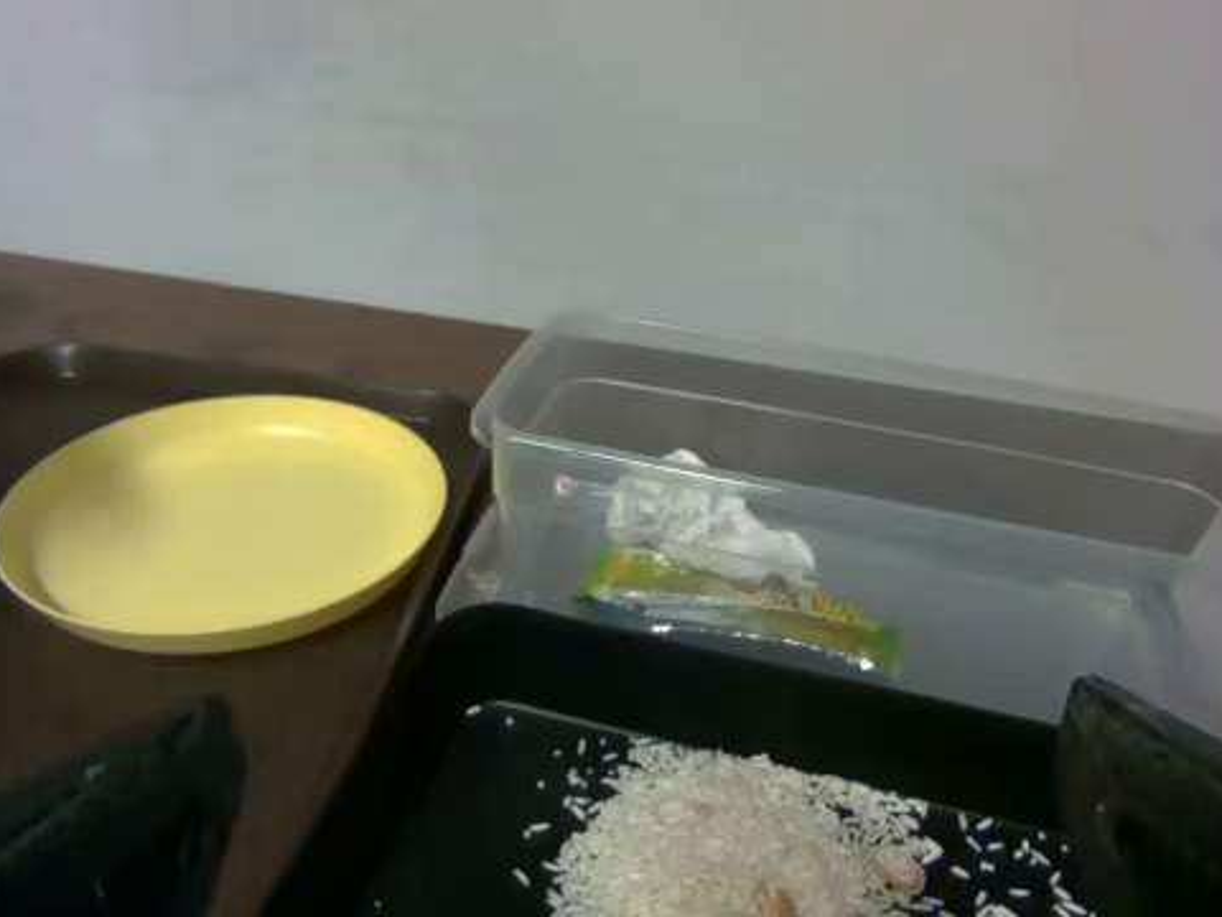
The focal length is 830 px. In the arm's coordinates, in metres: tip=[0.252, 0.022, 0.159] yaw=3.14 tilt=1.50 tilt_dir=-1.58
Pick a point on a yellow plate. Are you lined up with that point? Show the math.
Yellow plate: pixel (220, 518)
Where the gripper would land if lowered straight down: below the image
Offset right in the image ≈ -0.180 m
Offset up in the image ≈ 0.250 m
Image right, in the arm's axes = (cos(yaw), sin(yaw)) = (cos(3.14), sin(3.14)) = (-1.000, 0.002)
Image up, in the arm's axes = (-sin(yaw), cos(yaw)) = (-0.002, -1.000)
Move = offset right × image right + offset up × image up = -0.180 × (-1.000, 0.002) + 0.250 × (-0.002, -1.000) = (0.179, -0.250) m
Target = tip + move = (0.252, 0.022) + (0.179, -0.250) = (0.431, -0.228) m
Distance to move = √(0.179² + (-0.250)²) = 0.307 m
Lined up (within 0.02 m)? 0.307 ≥ 0.02, so no
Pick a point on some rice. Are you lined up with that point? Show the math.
Rice: pixel (742, 829)
Where the gripper would land if lowered straight down: below the image
Offset right in the image ≈ 0.049 m
Offset up in the image ≈ 0.113 m
Image right, in the arm's axes = (cos(yaw), sin(yaw)) = (cos(3.14), sin(3.14)) = (-1.000, 0.002)
Image up, in the arm's axes = (-sin(yaw), cos(yaw)) = (-0.002, -1.000)
Move = offset right × image right + offset up × image up = 0.049 × (-1.000, 0.002) + 0.113 × (-0.002, -1.000) = (-0.049, -0.113) m
Target = tip + move = (0.252, 0.022) + (-0.049, -0.113) = (0.203, -0.091) m
Distance to move = √((-0.049)² + (-0.113)²) = 0.123 m
Lined up (within 0.02 m)? 0.123 ≥ 0.02, so no
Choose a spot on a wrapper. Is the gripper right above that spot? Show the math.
Wrapper: pixel (754, 604)
Where the gripper would land if lowered straight down: below the image
Offset right in the image ≈ 0.061 m
Offset up in the image ≈ 0.201 m
Image right, in the arm's axes = (cos(yaw), sin(yaw)) = (cos(3.14), sin(3.14)) = (-1.000, 0.002)
Image up, in the arm's axes = (-sin(yaw), cos(yaw)) = (-0.002, -1.000)
Move = offset right × image right + offset up × image up = 0.061 × (-1.000, 0.002) + 0.201 × (-0.002, -1.000) = (-0.061, -0.201) m
Target = tip + move = (0.252, 0.022) + (-0.061, -0.201) = (0.191, -0.179) m
Distance to move = √((-0.061)² + (-0.201)²) = 0.210 m
Lined up (within 0.02 m)? 0.210 ≥ 0.02, so no
